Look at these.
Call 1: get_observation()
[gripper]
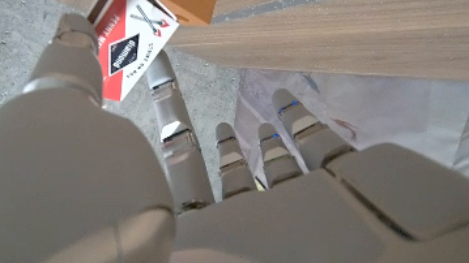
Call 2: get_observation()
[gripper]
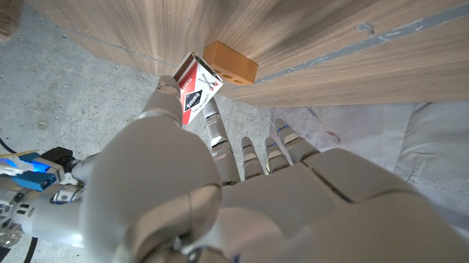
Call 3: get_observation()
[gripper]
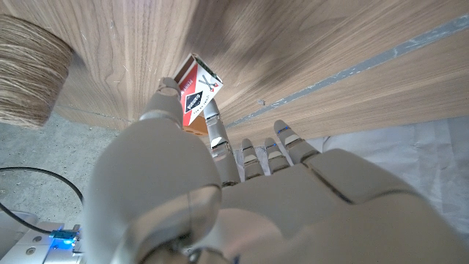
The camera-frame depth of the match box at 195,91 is 13 centimetres.
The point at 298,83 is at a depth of 24 centimetres.
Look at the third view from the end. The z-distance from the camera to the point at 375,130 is 47 centimetres.
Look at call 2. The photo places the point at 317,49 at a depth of 24 centimetres.
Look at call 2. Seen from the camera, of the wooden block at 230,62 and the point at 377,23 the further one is the wooden block at 230,62.
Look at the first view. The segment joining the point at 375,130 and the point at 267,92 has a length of 27 centimetres.
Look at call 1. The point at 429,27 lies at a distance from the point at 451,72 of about 13 centimetres.
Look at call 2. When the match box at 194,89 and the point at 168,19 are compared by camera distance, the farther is the point at 168,19.
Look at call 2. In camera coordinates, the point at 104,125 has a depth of 62 centimetres.
